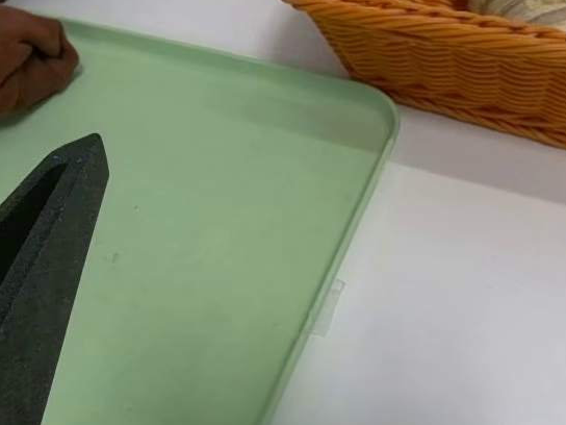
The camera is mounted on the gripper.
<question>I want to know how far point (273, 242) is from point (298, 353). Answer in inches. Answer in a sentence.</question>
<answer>The segment joining point (273, 242) and point (298, 353) has a length of 2.5 in.</answer>
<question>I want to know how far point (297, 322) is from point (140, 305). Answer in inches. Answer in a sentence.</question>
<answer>The segment joining point (297, 322) and point (140, 305) has a length of 2.9 in.</answer>
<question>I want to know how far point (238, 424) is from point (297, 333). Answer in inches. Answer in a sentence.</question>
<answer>The segment joining point (238, 424) and point (297, 333) has a length of 1.9 in.</answer>
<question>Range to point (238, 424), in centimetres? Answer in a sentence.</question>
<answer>In camera coordinates, point (238, 424) has a depth of 28.1 cm.</answer>
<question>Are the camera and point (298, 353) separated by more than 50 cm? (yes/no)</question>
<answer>No</answer>
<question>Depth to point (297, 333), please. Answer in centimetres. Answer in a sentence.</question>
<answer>From where the picture was taken, point (297, 333) is about 30.6 cm away.</answer>
